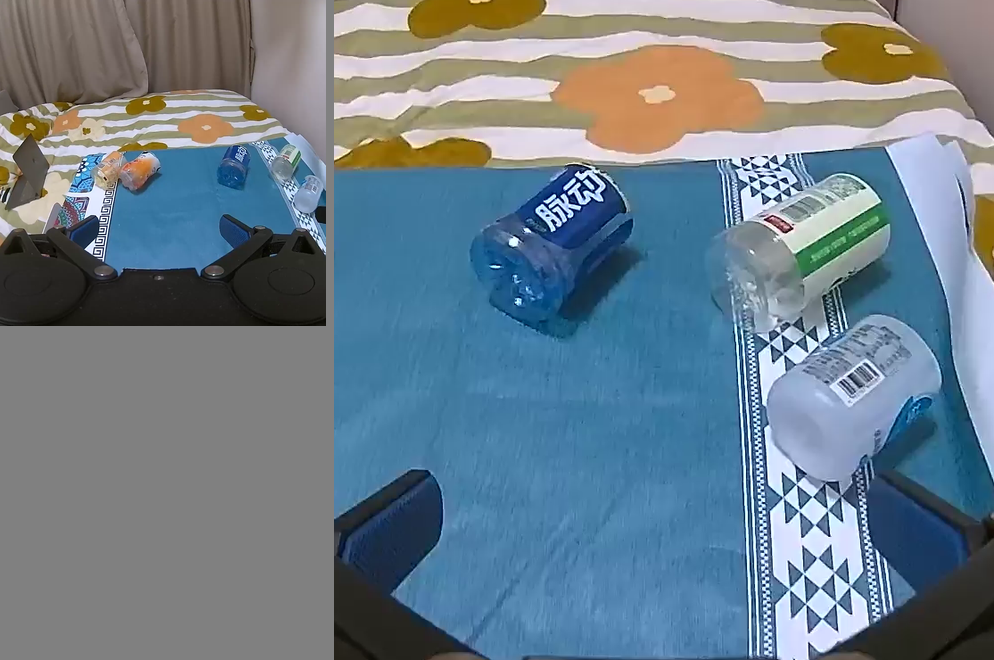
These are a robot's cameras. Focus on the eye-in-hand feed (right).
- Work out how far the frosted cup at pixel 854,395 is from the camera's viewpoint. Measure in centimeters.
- 29.6 cm
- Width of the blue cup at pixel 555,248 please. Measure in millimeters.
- 55 mm
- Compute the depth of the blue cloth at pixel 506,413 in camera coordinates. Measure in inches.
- 14.2 in
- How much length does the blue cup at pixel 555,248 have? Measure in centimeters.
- 10.1 cm
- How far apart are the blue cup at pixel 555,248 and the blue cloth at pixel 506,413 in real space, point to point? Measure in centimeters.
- 9.5 cm
